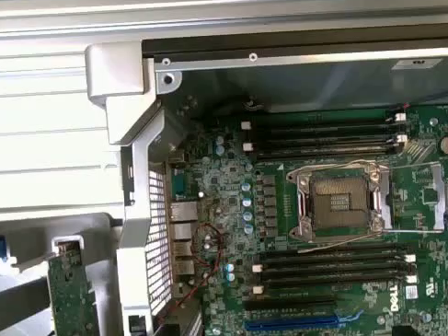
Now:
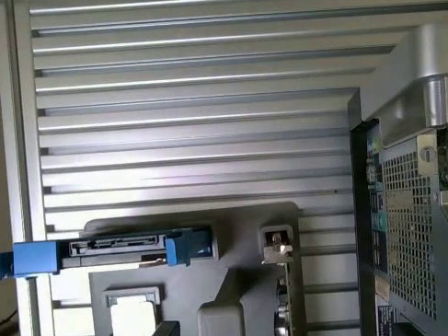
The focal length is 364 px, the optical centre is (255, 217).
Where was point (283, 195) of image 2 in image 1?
[100, 206]
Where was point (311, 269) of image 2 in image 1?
hidden
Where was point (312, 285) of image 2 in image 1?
hidden
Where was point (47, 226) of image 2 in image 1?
out of view
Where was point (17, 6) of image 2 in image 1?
out of view
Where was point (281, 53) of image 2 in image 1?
hidden
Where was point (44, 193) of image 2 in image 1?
out of view
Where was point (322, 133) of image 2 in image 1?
hidden
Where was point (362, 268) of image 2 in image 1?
hidden
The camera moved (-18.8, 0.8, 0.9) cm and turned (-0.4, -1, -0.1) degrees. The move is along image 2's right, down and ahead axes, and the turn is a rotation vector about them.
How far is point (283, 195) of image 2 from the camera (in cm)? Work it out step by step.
In image 1: (100, 206)
Lens distortion: small
With the camera's turn undone = (100, 206) rotated by (0.4, 1, 0.1) degrees = (107, 203)
Disparity in x = 107 - 283 = -176 px
Pixels from centre = 107 - 255 = -148 px
Depth = (focal length * move right - pixels from centre * move ahead) / disparity = (364 * (-18.8) - (-148) * 0.9) / (-176) = (-6843.2 - (-133.2)) / (-176) = -6710 / (-176) = 38.1 cm
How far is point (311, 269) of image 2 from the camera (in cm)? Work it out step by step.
In image 1: hidden, so can't triangulate
Depth ≈ 37.3 cm
